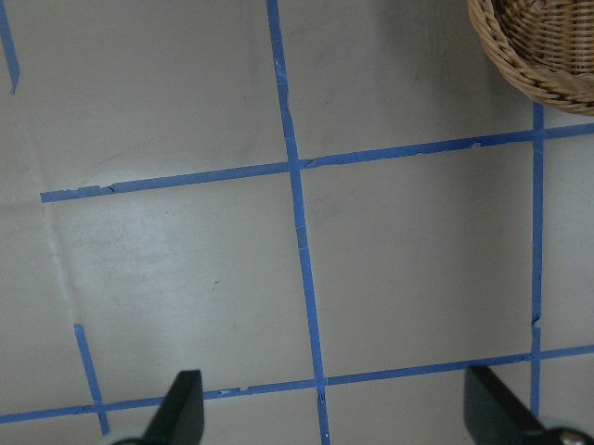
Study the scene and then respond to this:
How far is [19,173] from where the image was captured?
1.344ft

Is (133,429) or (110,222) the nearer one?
(110,222)

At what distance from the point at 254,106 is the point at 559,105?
25.1 cm

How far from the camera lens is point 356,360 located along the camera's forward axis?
466mm

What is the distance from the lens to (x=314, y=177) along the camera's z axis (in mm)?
415

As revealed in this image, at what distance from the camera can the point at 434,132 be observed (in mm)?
406

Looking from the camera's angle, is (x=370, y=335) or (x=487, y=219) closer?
(x=487, y=219)

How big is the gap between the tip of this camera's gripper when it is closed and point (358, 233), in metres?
0.28

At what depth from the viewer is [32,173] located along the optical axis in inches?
16.13

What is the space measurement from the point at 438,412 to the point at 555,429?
1.382ft

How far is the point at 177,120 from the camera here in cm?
39.9

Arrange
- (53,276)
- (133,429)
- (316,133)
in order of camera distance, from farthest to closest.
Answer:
(133,429), (53,276), (316,133)

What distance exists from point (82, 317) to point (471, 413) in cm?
41.8

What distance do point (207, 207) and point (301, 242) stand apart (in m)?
0.10

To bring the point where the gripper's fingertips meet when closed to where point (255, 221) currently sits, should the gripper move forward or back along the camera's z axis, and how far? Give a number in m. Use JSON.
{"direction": "forward", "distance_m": 0.265}

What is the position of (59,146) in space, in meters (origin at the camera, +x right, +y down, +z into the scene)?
(-0.224, -0.072, 0.404)

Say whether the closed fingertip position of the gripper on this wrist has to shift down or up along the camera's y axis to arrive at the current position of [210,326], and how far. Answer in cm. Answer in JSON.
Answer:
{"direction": "down", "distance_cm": 5.1}

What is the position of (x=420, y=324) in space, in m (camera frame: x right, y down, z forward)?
(0.130, 0.107, 0.457)

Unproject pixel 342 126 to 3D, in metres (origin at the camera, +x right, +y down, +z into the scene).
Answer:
(0.041, -0.091, 0.404)

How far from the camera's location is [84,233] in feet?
1.39

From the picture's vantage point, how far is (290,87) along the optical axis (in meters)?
0.39

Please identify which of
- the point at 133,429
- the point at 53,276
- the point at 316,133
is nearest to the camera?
the point at 316,133

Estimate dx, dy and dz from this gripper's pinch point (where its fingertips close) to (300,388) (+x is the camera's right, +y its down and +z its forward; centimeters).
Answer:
(-1.0, 12.4, 31.4)

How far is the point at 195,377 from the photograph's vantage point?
14.1 cm

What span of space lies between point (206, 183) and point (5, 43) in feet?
0.70

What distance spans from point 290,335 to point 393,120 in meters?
0.24

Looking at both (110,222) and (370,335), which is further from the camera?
(370,335)
